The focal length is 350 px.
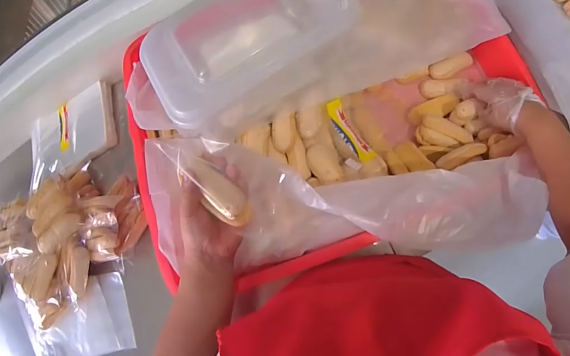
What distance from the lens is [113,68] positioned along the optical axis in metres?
0.575

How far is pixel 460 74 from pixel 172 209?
51.8cm

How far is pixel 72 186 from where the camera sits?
20.31 inches

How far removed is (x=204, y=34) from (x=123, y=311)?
0.446 m

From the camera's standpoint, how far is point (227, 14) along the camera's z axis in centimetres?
43.7

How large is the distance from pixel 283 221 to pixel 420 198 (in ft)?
0.549

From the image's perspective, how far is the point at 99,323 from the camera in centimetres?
50.9

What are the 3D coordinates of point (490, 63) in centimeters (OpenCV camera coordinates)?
(34.1, -20.5, 50.2)

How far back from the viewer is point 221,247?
1.261 feet

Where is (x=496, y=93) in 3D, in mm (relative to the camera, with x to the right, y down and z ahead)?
(303, -131, 432)

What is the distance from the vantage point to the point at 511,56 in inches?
17.83

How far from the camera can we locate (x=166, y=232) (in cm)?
41.3

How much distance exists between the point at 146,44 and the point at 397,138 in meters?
0.386

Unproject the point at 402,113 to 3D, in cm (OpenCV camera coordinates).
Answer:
(18.3, -10.5, 52.7)

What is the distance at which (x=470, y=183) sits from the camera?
38.4 centimetres

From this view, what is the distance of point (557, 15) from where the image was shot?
0.475m
